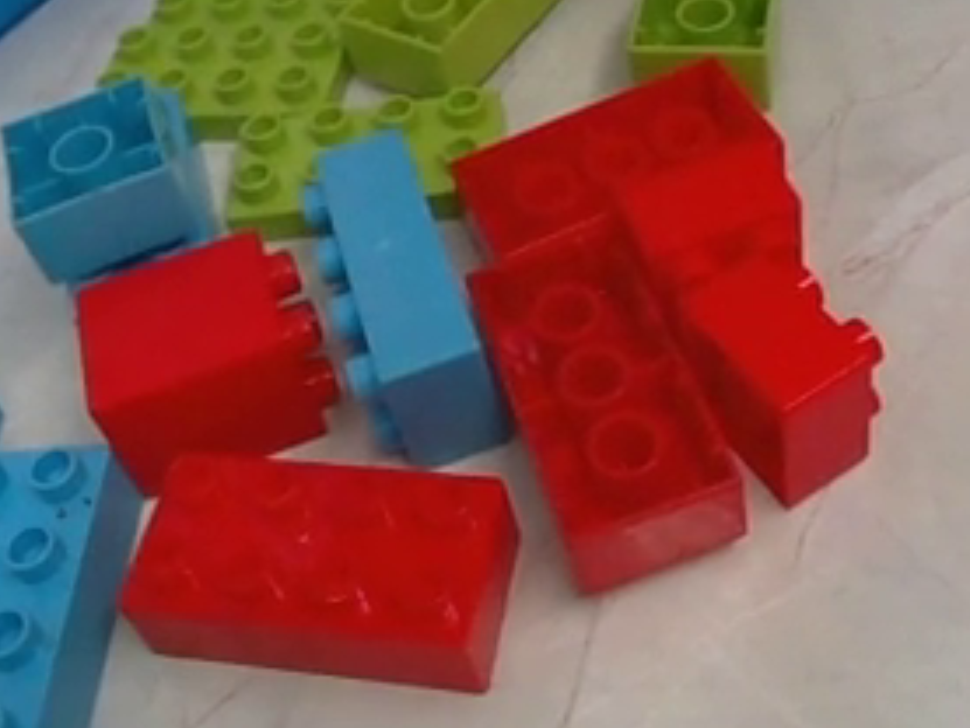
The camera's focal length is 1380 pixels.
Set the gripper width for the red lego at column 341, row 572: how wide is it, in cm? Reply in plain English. roughly 3 centimeters
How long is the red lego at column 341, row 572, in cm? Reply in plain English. Looks like 6 centimeters.
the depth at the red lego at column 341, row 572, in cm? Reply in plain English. The camera is 23 centimeters from the red lego at column 341, row 572.
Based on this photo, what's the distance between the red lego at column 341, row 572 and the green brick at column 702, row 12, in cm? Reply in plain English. About 16 centimeters, straight-line.
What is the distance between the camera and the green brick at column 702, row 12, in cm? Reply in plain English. Looks like 32 centimeters.
